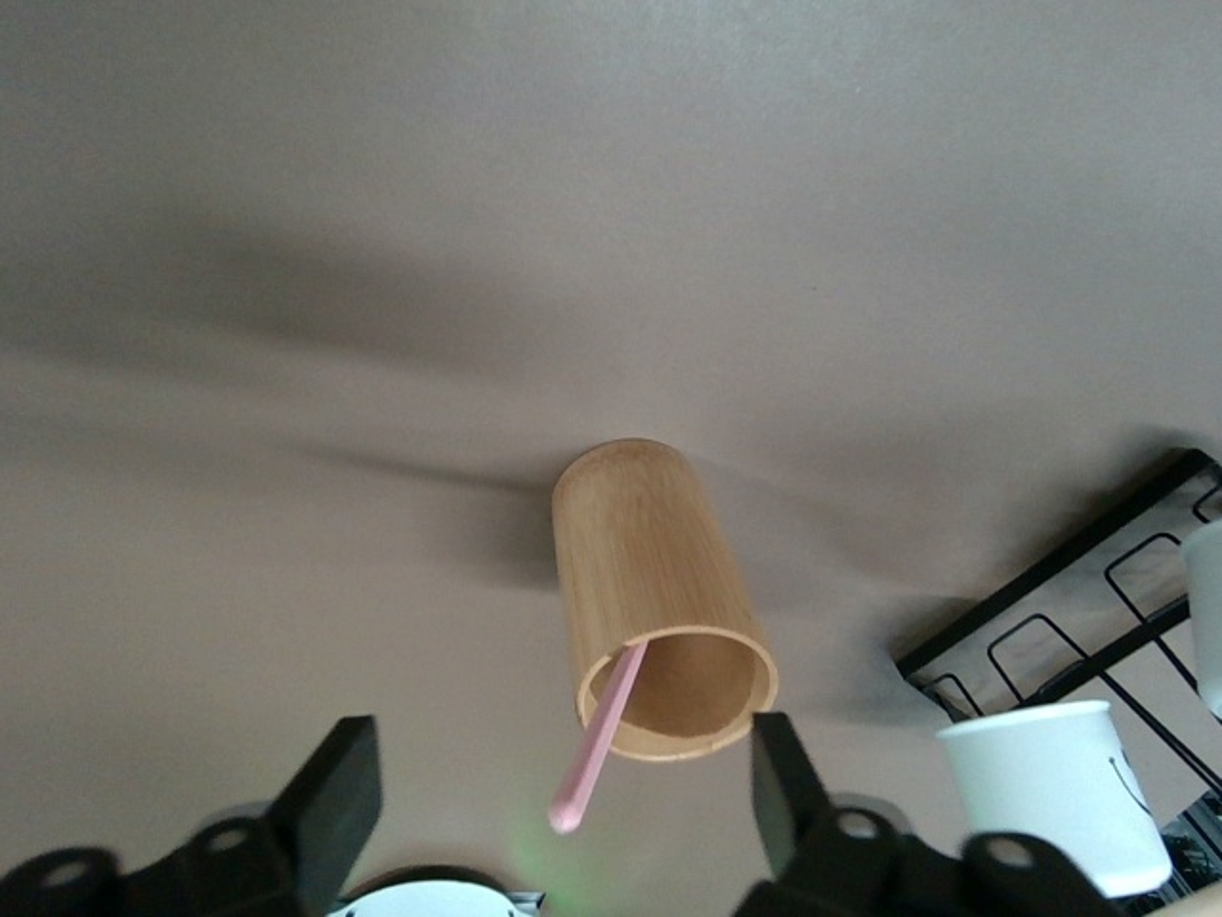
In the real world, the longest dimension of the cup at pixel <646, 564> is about 145 mm.
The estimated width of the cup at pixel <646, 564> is 75 mm.
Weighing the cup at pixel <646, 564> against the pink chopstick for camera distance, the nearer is the pink chopstick.
